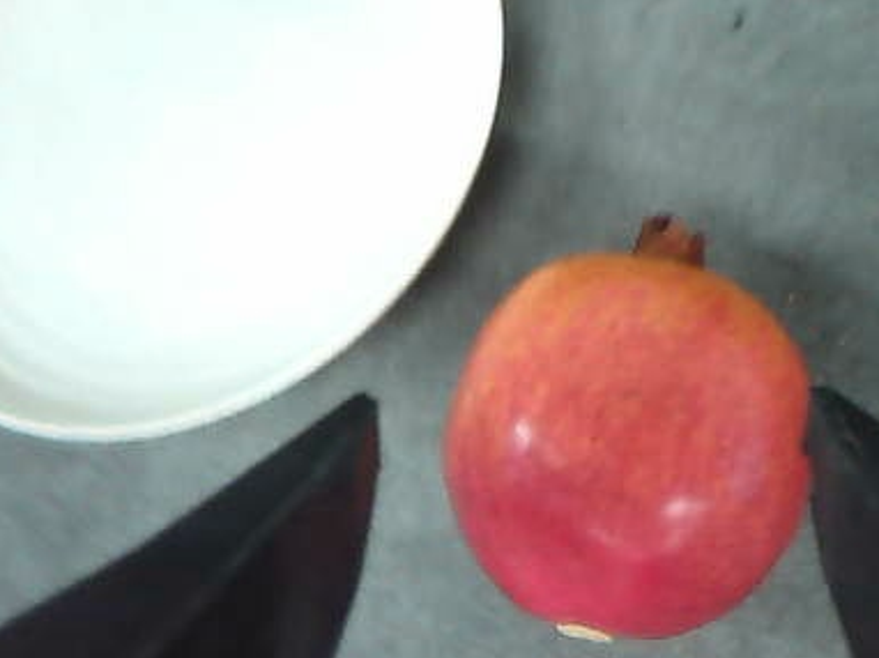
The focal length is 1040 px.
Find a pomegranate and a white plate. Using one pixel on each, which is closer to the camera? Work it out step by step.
Pomegranate: pixel (627, 465), depth: about 18.7 cm
White plate: pixel (171, 97), depth: about 31.7 cm
Comparison: 18.7 < 31.7
Closer to the camera: pomegranate
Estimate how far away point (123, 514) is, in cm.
28.2
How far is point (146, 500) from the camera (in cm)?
28.2
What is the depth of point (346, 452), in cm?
10.8
